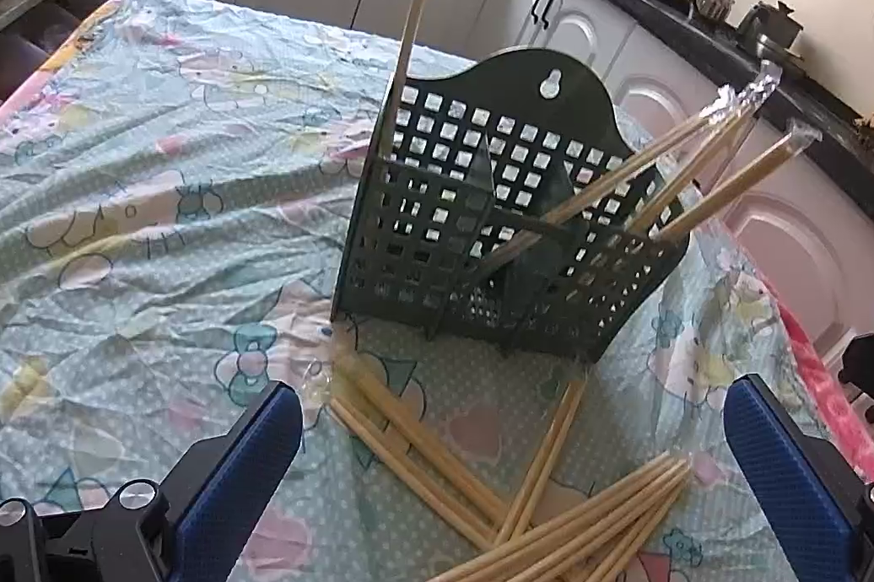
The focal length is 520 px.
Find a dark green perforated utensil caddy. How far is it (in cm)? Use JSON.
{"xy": [508, 119], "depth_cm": 29.6}
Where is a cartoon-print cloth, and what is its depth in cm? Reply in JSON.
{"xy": [124, 260], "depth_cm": 23.7}
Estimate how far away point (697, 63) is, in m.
0.784
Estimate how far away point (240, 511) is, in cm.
7.6
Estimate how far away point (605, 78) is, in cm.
103.0
